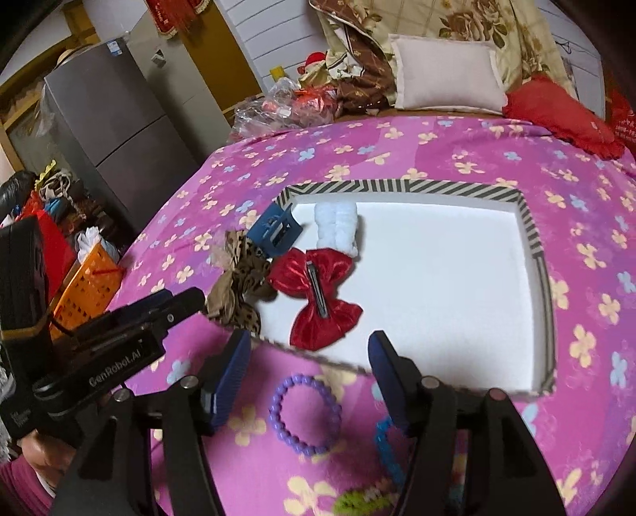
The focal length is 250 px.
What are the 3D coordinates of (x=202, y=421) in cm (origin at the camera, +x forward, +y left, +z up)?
(6.0, 3.3, -4.7)

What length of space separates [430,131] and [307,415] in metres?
0.528

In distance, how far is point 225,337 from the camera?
26.2 cm

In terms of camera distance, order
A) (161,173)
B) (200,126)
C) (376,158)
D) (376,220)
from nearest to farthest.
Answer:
(376,220) < (376,158) < (161,173) < (200,126)

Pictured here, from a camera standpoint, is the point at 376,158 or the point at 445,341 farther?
the point at 376,158

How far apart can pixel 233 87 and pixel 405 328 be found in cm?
144.4

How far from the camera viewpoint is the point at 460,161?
31.4 cm

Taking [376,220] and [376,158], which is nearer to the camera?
[376,220]

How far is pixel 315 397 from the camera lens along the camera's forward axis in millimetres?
186

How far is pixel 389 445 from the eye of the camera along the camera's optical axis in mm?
135

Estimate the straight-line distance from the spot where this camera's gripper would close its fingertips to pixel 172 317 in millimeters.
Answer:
92

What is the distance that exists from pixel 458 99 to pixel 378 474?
89.4 cm

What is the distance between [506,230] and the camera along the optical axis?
206 millimetres

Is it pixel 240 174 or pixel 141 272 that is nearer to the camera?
pixel 141 272

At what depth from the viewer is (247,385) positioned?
0.703ft

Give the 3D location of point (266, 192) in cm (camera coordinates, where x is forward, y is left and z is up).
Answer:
(45.4, 7.9, 15.4)

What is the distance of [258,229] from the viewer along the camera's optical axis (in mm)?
294

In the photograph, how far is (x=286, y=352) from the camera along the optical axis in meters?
0.221

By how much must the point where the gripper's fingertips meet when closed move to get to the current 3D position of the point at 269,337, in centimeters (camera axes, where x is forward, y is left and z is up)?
(11.0, 3.9, -3.0)

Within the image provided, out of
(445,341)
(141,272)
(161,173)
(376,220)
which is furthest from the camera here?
(161,173)

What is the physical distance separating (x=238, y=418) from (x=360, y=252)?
21.6 centimetres

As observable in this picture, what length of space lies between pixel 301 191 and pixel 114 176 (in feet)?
3.768

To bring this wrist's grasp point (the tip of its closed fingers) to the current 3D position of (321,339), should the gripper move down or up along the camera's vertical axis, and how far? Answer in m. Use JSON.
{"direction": "down", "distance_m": 0.023}

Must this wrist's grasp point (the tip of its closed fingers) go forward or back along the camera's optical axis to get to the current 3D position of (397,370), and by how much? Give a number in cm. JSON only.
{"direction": "back", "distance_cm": 4.9}

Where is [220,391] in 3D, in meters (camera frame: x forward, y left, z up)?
(0.072, 0.029, -0.041)

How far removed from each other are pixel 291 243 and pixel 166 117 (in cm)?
138.2

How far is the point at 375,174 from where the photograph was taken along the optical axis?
35.0 cm
